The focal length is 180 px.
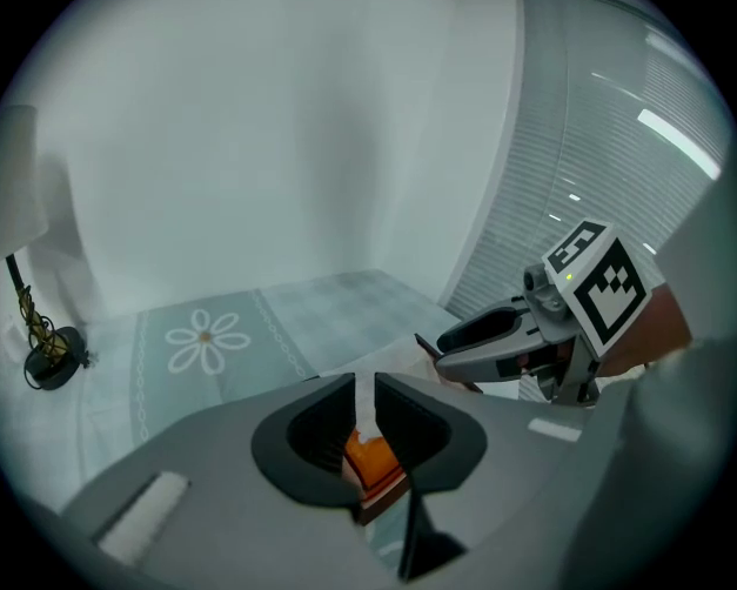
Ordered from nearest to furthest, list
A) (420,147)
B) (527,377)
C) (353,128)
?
(353,128), (527,377), (420,147)

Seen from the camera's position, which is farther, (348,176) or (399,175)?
(399,175)

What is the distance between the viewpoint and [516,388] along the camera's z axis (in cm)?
33.8

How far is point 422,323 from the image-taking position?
1.572 feet

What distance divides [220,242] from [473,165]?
27.70 inches

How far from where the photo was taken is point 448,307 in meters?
0.603

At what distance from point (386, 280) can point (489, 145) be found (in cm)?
57.8

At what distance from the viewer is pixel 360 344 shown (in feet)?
1.138

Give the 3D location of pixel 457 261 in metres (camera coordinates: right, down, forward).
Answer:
(0.292, -0.109, 0.538)

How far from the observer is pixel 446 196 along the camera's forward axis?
0.509 metres

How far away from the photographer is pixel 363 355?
0.326m

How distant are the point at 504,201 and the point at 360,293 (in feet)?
1.709

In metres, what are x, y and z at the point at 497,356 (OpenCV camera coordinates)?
(0.101, 0.049, 0.117)

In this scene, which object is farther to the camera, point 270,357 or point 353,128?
point 353,128

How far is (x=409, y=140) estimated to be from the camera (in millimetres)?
484

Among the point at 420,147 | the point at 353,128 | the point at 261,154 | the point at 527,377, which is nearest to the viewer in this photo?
the point at 261,154

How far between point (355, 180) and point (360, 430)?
540 mm

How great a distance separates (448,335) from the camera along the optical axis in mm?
194

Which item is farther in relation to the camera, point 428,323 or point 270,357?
point 428,323

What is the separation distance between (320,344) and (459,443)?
30.3 cm

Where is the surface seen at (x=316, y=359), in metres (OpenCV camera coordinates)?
(-0.088, 0.110, 0.288)

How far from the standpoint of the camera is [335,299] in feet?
1.517

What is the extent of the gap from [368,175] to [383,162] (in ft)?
0.251
